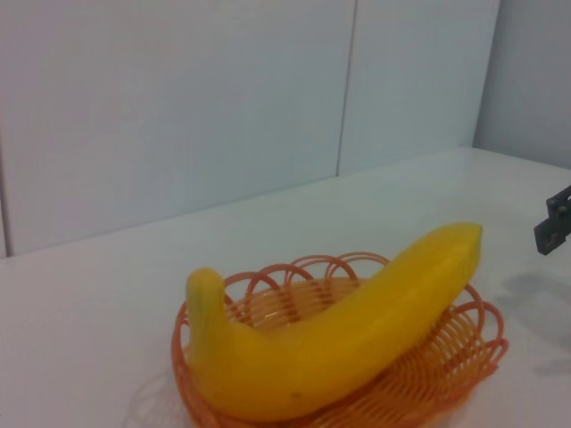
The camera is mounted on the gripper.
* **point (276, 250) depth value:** 0.46 metres
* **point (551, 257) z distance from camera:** 0.49 metres
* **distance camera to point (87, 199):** 0.44 metres
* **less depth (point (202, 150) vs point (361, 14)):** point (202, 150)
